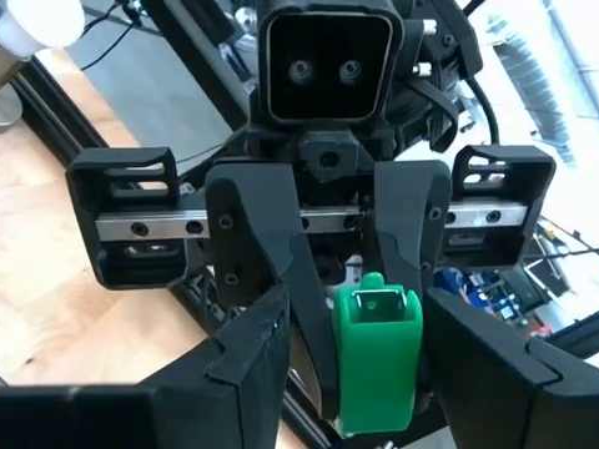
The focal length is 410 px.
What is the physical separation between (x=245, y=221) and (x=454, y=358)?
0.255 ft

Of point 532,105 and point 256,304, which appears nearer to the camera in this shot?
point 256,304

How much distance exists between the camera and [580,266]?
3.77 metres

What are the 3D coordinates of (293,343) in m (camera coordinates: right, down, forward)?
(-0.001, 0.033, 0.113)

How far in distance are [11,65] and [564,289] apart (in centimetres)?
453.1

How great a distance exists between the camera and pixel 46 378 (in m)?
0.32

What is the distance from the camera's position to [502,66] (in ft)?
12.30

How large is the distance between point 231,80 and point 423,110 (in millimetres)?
626

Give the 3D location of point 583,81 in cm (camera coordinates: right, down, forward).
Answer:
(257.2, -129.6, 352.7)

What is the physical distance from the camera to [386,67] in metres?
0.15

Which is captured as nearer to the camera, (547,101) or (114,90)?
(114,90)

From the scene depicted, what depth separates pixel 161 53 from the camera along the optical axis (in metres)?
3.49

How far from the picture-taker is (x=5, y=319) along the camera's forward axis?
1.043 ft

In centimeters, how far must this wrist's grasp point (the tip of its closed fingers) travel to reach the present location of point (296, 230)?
3.3

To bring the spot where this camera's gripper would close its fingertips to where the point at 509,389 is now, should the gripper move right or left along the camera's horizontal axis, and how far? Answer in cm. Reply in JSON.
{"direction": "right", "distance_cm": 1.9}

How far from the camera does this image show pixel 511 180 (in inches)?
6.21

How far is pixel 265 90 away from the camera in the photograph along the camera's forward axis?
0.15m

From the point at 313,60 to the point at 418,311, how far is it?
0.09 meters

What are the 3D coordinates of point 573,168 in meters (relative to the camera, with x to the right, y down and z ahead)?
(2.602, -0.529, 3.702)

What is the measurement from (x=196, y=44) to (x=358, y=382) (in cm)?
78.3

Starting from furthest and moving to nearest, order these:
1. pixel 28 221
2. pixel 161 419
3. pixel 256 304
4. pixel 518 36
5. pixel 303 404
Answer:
pixel 518 36 → pixel 303 404 → pixel 28 221 → pixel 256 304 → pixel 161 419

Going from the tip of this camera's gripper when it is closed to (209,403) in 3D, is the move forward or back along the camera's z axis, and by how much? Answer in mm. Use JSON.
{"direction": "back", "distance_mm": 60}

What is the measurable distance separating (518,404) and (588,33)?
450.4cm

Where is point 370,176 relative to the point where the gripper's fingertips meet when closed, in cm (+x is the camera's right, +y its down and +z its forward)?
(1.4, -4.0, 5.3)

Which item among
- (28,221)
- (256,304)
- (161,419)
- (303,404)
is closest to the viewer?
(161,419)

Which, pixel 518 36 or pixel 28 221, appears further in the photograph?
pixel 518 36

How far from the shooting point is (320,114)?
0.520 feet
